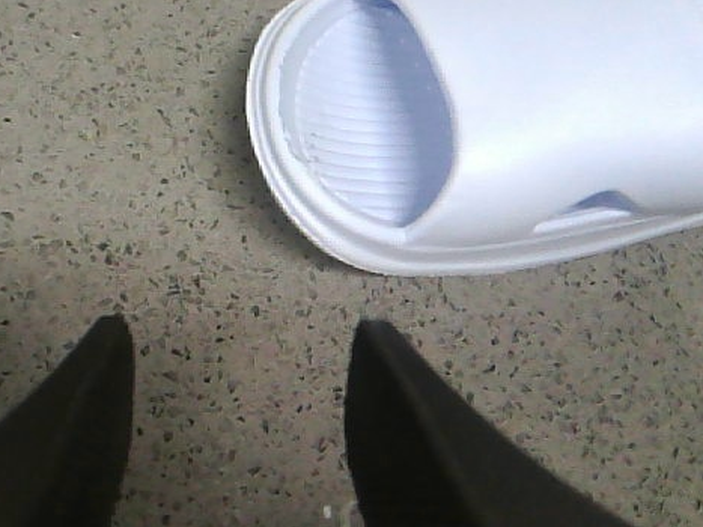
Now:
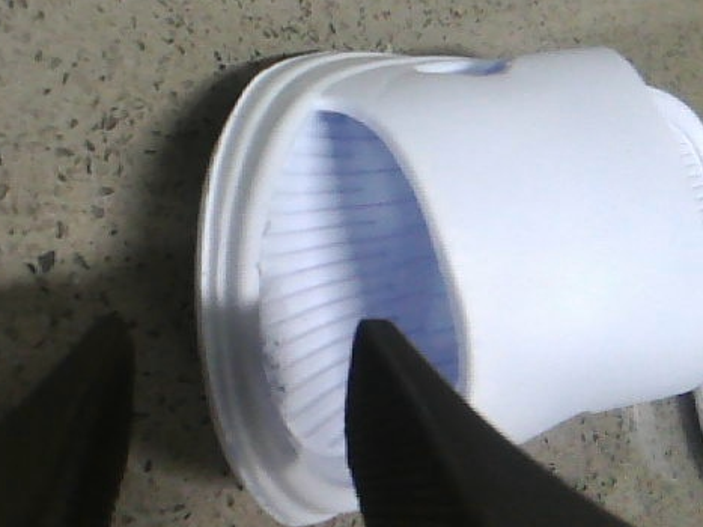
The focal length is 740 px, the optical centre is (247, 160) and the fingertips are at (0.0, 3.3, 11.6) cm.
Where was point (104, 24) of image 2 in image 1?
out of view
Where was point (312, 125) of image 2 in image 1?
[348, 6]
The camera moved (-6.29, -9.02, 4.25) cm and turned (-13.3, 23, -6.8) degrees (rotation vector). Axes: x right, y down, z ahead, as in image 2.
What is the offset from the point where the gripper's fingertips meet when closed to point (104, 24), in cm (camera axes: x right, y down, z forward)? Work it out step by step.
Match in image 1: out of view, so can't triangulate
Depth by eye: about 16.0 cm
Right of the camera = (x - centre x) * depth / focal length = (104 - 247) * 16.0 / 740 = -3.1 cm
Down from the camera = (y - centre y) * depth / focal length = (24 - 160) * 16.0 / 740 = -2.9 cm
From the fingertips = (right, down, depth) - fingertips = (-3.1, -2.9, 16.0) - (0.0, 3.3, 11.6) = (-3.1, -6.2, 4.4) cm
Would the fingertips close on that exact spot? no
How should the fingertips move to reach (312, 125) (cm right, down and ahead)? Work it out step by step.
Match in image 1: (348, 6)
Lens distortion: small
With the camera's turn undone = (348, 6) rotated by (13.3, -23, 6.8) degrees = (72, -198)
Parallax in y = -198 - 125 = -323 px
Pixels from centre = -198 - 160 = -358 px
Depth = (focal length * move down - pixels from centre * move ahead) / parallax = (740 * (-9.02) - (-358) * 4.25) / (-323) = (-6674.8 - (-1521.5)) / (-323) = -5153.3 / (-323) = 16.0 cm
Right of the camera = (x - centre x) * depth / focal length = (312 - 247) * 16.0 / 740 = 1.4 cm
Down from the camera = (y - centre y) * depth / focal length = (125 - 160) * 16.0 / 740 = -0.8 cm
From the fingertips = (right, down, depth) - fingertips = (1.4, -0.8, 16.0) - (0.0, 3.3, 11.6) = (1.4, -4.1, 4.4) cm
Would the fingertips close on that exact spot? no
